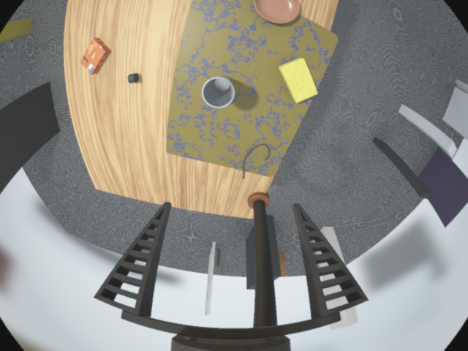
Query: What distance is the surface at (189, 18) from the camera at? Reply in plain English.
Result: Close to 28 centimeters.
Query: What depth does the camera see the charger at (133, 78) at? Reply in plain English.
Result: Close to 35 centimeters.
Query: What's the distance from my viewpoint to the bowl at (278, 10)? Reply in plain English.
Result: Close to 26 centimeters.
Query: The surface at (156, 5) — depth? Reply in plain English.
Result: 24 centimeters.
